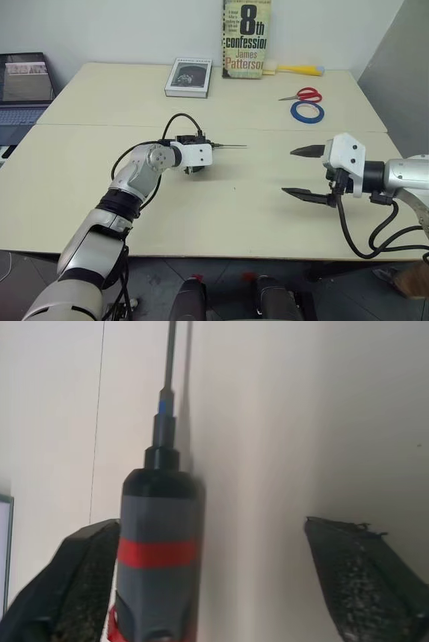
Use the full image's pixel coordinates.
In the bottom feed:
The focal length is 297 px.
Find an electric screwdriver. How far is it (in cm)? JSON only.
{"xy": [156, 575], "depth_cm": 11.7}
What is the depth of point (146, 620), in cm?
11.7
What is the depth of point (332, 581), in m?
0.081
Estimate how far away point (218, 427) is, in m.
0.122
